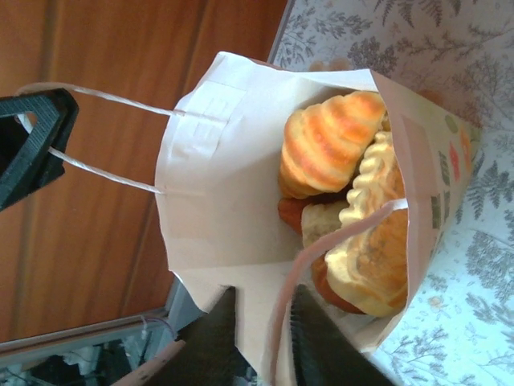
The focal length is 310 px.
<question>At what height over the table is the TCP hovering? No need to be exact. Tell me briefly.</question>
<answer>I'd estimate 12 inches.</answer>
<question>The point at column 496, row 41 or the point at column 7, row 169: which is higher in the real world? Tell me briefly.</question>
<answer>The point at column 7, row 169 is higher.</answer>
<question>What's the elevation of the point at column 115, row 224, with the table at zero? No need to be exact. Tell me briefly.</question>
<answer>Its height is 7 inches.</answer>
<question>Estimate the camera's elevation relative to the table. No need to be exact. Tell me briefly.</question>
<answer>It's 15 inches up.</answer>
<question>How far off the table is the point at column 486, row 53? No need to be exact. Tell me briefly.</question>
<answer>Its height is 0 inches.</answer>
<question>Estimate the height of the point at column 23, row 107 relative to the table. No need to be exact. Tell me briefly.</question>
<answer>It's 15 inches up.</answer>
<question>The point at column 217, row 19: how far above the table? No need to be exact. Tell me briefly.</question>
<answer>It's 4 inches up.</answer>
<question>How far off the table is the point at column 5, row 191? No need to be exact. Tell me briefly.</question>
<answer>It's 15 inches up.</answer>
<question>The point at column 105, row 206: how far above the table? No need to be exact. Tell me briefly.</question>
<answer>Its height is 8 inches.</answer>
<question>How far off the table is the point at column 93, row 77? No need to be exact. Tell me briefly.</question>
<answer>Its height is 10 inches.</answer>
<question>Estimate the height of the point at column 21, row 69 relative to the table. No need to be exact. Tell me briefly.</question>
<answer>Its height is 14 inches.</answer>
